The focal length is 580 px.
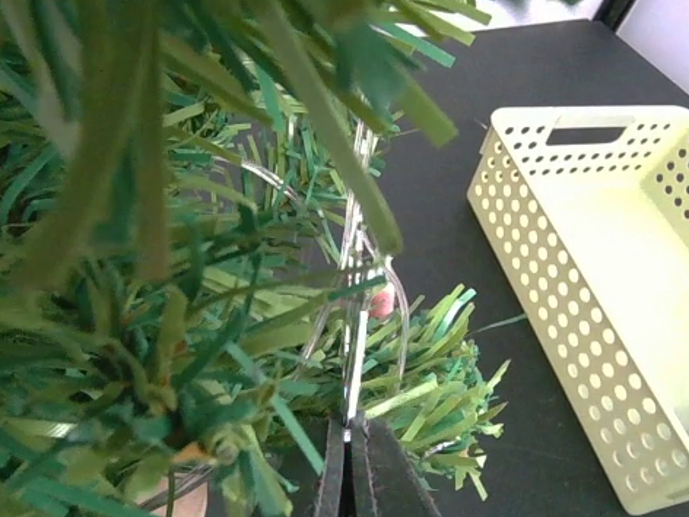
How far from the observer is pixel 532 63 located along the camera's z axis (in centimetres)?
66.1

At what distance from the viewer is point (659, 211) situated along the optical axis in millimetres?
529

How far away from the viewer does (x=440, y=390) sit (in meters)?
0.142

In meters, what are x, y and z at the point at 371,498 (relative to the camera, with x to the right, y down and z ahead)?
(0.003, 0.027, 0.065)

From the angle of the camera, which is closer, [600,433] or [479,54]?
[600,433]

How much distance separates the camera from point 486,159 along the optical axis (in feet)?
1.477

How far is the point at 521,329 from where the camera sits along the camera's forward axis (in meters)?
0.420

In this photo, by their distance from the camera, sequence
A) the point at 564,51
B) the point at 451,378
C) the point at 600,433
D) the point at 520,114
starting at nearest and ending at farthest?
the point at 451,378
the point at 600,433
the point at 520,114
the point at 564,51

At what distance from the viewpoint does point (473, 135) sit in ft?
1.811

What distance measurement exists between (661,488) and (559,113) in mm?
282

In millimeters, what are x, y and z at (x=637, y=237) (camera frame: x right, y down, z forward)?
(259, -19, 502)

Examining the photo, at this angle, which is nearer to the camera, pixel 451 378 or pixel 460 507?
pixel 451 378

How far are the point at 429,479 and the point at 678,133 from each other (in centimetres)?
38.4

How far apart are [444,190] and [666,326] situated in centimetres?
20.6

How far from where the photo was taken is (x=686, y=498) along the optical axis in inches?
12.35

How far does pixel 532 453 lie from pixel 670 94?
0.532 meters

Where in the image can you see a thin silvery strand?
(400, 308)

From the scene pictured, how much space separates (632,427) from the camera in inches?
12.99
